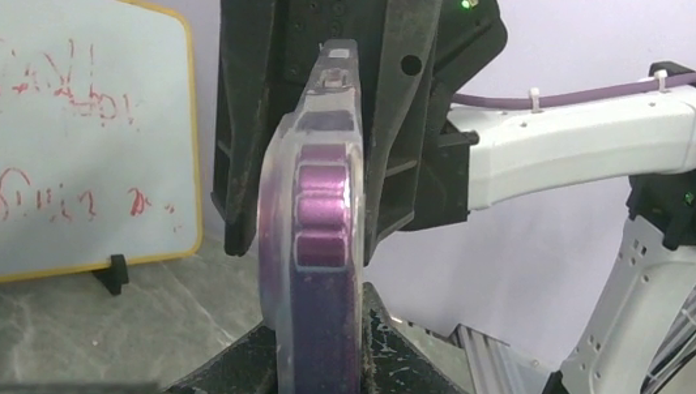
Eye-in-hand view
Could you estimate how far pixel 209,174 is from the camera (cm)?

about 77.6 centimetres

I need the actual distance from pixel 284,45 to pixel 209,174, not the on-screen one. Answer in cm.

about 57.5 centimetres

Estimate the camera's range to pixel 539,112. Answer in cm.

about 37.1 centimetres

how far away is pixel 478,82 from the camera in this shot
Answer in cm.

about 73.9 centimetres

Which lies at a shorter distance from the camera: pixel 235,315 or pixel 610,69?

pixel 235,315

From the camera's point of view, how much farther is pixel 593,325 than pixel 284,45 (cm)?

about 28.8 centimetres

